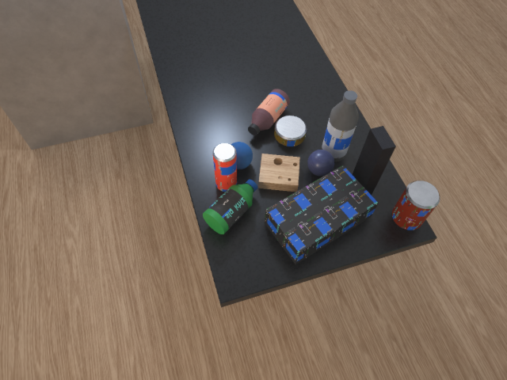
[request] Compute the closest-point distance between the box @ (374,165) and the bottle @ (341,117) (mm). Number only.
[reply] 62
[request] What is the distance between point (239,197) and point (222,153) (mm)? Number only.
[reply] 107
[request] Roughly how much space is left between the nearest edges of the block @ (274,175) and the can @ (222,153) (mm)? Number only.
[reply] 54
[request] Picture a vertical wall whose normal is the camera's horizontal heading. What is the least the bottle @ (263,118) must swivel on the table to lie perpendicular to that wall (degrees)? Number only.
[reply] 31
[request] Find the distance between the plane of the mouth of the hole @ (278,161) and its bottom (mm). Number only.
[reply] 27
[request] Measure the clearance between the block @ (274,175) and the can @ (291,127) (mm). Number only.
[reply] 50
